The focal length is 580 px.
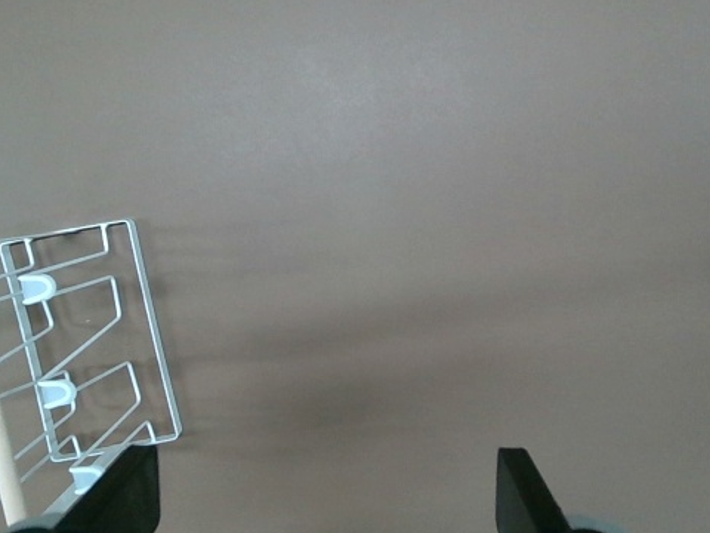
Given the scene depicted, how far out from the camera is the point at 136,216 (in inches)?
22.28

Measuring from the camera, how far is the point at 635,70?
538 mm

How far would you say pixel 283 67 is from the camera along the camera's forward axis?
0.543m

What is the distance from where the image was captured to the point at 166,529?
2.013 ft

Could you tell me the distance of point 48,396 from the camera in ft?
1.423

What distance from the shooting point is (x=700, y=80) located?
539 mm

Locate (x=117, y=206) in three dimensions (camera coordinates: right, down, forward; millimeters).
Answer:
(-233, -59, 565)

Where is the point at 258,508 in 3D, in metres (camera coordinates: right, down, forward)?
(-0.101, 0.251, 0.609)

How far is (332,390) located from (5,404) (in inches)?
13.07

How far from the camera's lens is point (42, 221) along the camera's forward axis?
1.863ft

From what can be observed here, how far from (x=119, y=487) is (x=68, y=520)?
0.018 meters

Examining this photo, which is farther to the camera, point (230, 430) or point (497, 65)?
point (230, 430)

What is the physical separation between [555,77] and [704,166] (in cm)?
17.3

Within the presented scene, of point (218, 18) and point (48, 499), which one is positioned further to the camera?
point (48, 499)

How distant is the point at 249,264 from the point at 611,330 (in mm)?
370

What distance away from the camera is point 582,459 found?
1.955 ft

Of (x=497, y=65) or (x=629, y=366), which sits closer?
(x=497, y=65)

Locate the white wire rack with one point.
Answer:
[89, 353]
